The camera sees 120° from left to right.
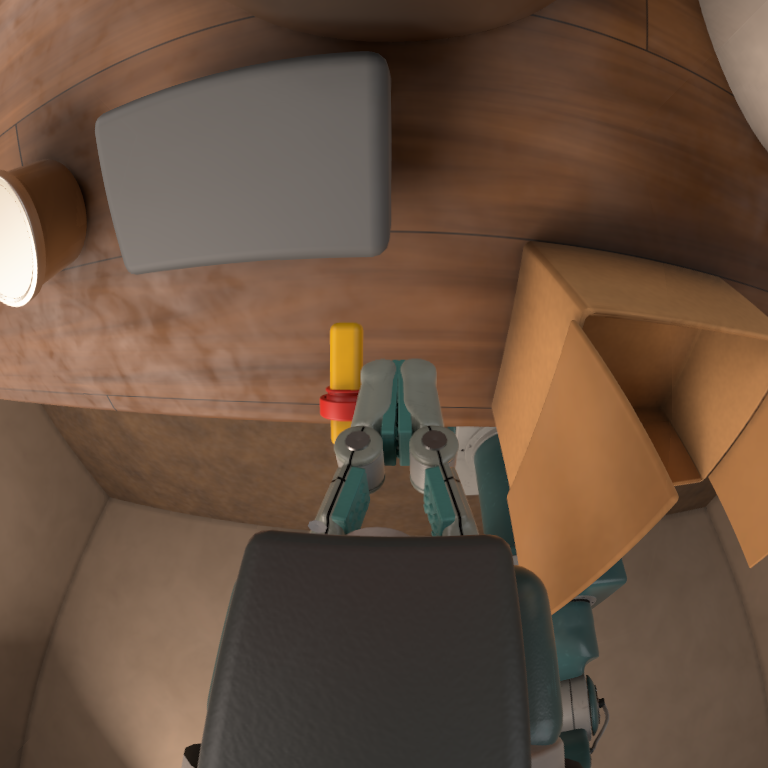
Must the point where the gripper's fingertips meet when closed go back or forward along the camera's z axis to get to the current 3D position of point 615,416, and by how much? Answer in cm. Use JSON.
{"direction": "back", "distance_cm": 1.8}

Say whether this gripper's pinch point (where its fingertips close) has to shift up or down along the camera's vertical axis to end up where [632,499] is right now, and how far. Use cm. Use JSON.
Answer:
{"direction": "down", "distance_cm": 3.0}

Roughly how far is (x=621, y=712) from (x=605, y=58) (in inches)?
90.61

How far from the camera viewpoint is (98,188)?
0.177m

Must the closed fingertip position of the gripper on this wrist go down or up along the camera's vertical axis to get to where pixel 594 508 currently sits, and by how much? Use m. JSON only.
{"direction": "down", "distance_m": 0.040}

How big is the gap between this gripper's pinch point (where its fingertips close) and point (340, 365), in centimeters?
5.5

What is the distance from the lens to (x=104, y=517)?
1.927 metres

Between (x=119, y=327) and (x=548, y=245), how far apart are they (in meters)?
0.330

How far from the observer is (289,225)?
0.457 ft

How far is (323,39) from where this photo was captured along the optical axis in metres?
0.131

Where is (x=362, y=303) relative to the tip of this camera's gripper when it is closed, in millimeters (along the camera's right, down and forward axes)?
(-19, -57, 116)

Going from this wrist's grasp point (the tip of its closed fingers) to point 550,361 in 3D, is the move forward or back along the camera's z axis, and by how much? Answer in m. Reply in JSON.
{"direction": "forward", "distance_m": 0.048}

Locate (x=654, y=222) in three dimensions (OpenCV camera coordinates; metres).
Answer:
(0.179, -0.107, 0.180)

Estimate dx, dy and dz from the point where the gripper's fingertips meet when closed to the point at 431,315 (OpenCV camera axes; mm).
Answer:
(27, -50, 120)

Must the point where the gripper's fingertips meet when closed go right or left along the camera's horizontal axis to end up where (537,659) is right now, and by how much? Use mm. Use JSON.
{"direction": "right", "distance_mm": 18}

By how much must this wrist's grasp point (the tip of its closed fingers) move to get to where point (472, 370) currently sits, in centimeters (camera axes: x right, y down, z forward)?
(6.1, -1.4, 14.7)

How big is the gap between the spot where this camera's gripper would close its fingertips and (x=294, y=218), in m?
0.085

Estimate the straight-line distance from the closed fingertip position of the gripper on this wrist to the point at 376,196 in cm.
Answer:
7.9

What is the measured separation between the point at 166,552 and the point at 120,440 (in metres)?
0.760

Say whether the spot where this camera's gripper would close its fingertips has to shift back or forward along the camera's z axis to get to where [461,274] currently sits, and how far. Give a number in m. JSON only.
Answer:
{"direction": "forward", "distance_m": 0.100}
